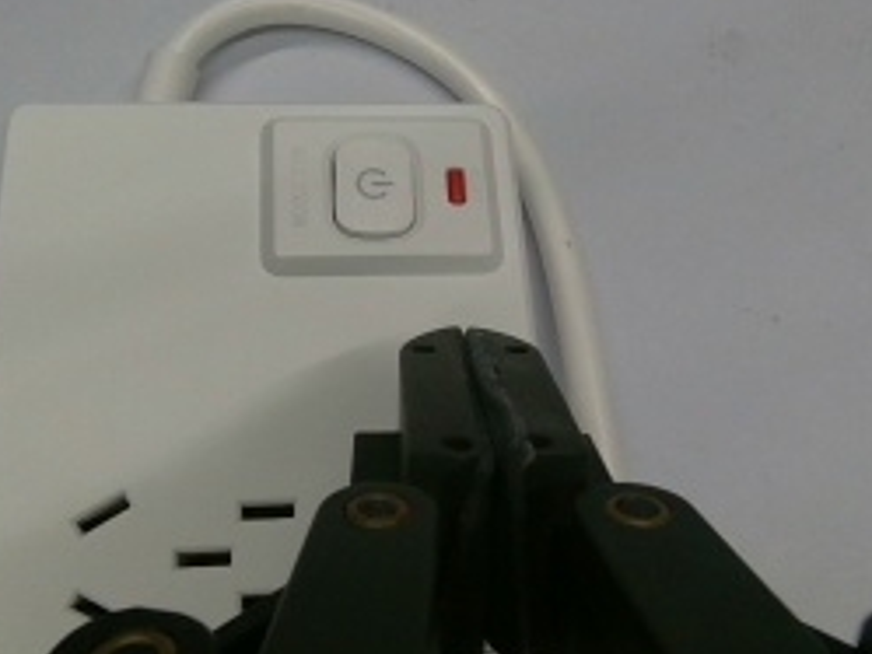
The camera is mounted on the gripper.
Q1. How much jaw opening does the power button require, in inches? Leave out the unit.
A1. 0.5

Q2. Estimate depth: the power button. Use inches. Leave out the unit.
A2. 4.9

